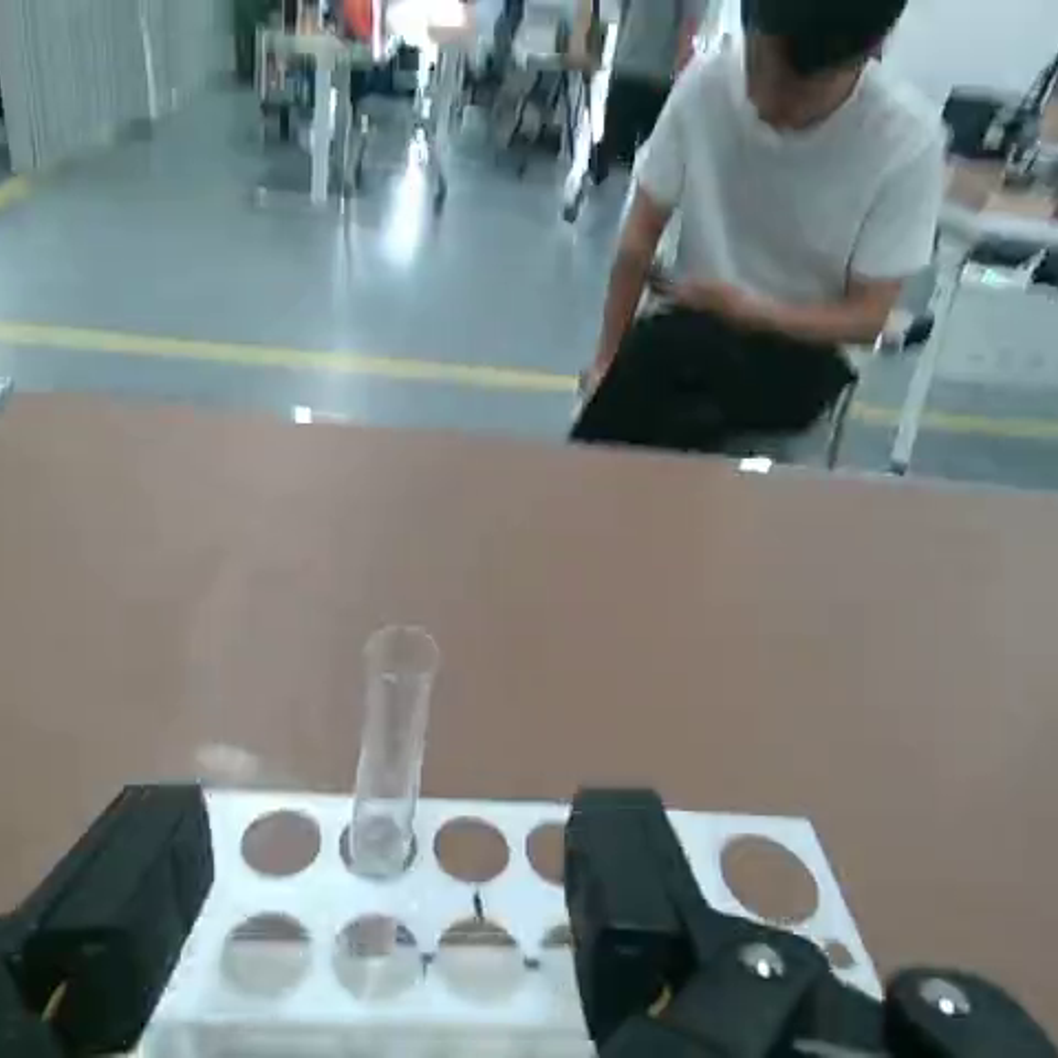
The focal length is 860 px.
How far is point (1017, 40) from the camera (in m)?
4.790
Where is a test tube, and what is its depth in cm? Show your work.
Location: (391, 743)
Edges: (359, 748), (423, 753)
Apparent span = √((423 - 359)² + (753 - 748)²) = 64 px
Actual span ≈ 1.7 cm
Distance from the camera = focal length · actual span / apparent span = 860 · 1.7 / 64 = 22.8 cm
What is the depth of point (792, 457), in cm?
156.1
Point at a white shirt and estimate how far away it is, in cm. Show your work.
Location: (774, 210)
Edges: (638, 163), (943, 193)
Apparent span = √((943 - 638)² + (193 - 163)²) = 306 px
Actual span ≈ 47.3 cm
Distance from the camera = focal length · actual span / apparent span = 860 · 47.3 / 306 = 132.9 cm
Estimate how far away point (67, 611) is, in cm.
46.6
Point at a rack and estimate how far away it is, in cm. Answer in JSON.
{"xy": [739, 873], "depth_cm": 26.4}
